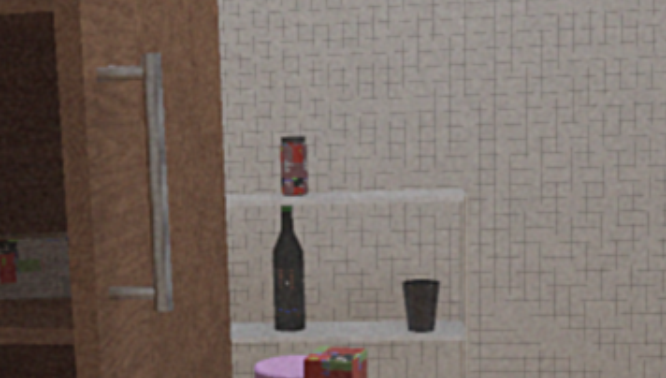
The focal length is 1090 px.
Which sits closer to the camera, point (103, 244) or point (49, 133), in this frame?
point (103, 244)
When you look at this photo, can you tell me which of the two, point (81, 229) or point (195, 139), is positioned farther away from the camera that took it?
point (195, 139)
From the camera's point of view, which is nearer: point (156, 14) or point (88, 73)?
point (88, 73)
So how far away from us is point (109, 296) in this picture?
60.3 cm
